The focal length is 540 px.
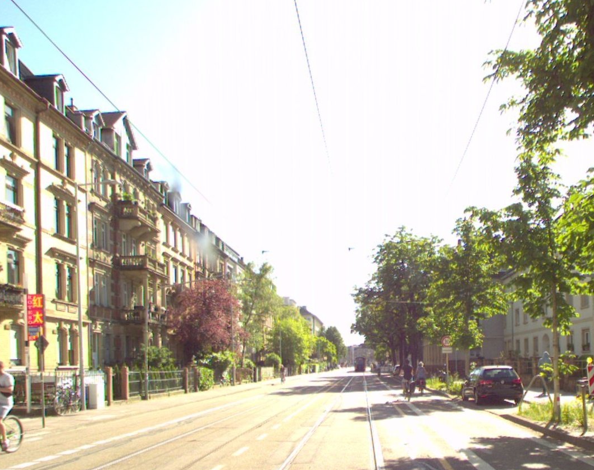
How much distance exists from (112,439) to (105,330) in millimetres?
27127

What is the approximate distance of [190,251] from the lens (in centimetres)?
5681

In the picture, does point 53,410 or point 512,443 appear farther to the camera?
point 53,410

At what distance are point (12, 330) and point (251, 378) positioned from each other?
2685 cm

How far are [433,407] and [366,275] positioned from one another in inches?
1395

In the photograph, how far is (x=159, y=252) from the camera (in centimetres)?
4809

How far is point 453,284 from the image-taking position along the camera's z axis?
2570cm

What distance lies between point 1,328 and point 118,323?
11.9m

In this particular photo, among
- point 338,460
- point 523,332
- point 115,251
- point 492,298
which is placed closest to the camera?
point 338,460

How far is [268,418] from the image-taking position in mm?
15191

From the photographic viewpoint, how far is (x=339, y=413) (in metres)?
15.8

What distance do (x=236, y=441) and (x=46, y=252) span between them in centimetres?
2429

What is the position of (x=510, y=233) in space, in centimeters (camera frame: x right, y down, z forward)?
(518, -5, 1306)

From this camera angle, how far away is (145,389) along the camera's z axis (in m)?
26.9

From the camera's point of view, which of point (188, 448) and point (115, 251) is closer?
point (188, 448)

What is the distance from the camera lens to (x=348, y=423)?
13.0 metres

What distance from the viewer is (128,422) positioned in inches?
606

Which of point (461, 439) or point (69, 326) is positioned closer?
point (461, 439)

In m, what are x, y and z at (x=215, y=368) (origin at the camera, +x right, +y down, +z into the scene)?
(-6.04, 9.81, 40.41)

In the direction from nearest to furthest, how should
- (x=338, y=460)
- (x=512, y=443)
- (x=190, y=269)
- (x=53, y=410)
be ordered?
(x=338, y=460) < (x=512, y=443) < (x=53, y=410) < (x=190, y=269)

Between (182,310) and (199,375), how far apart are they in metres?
10.1

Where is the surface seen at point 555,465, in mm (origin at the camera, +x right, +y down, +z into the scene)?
(3706, 3177, 6980)

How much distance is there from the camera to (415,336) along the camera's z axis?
1980 inches
